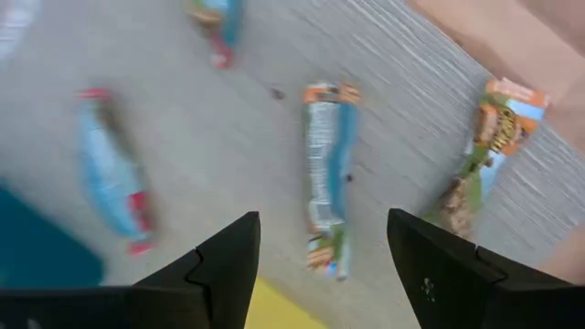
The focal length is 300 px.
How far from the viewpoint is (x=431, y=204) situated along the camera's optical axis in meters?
0.243

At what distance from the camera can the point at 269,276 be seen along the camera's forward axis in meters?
0.259

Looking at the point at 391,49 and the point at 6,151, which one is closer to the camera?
the point at 391,49

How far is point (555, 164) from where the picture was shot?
0.774ft

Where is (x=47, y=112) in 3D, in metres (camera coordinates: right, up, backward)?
(-0.207, 0.045, -0.244)

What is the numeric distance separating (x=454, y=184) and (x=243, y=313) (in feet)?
0.670

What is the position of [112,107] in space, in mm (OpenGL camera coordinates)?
(-149, 49, -240)

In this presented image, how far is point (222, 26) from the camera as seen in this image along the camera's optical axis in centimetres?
21.3

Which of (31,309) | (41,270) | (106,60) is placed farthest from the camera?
(106,60)

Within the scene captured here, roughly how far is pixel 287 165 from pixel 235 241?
0.543ft

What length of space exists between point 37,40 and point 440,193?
34.8 cm

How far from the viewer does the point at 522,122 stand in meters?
0.216

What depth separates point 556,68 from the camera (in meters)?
0.225

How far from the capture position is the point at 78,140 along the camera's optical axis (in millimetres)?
247

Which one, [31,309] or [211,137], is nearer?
[31,309]

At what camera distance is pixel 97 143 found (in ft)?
0.718

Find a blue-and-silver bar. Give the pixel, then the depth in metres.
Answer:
[326, 186], 0.222 metres

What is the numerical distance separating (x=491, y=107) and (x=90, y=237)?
34.5cm
